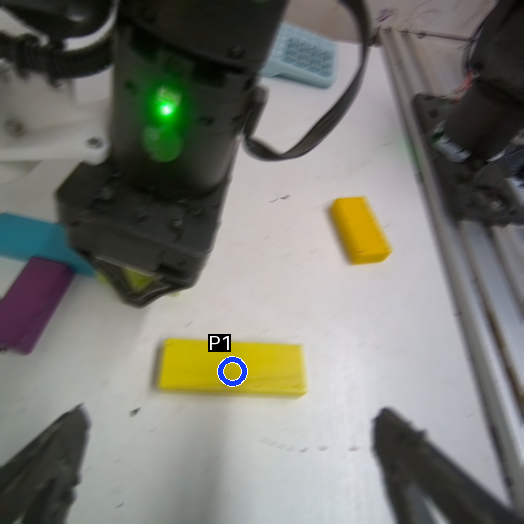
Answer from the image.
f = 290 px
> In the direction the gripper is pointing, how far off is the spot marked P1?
7.1 cm.
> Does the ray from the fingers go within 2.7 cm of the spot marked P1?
No.
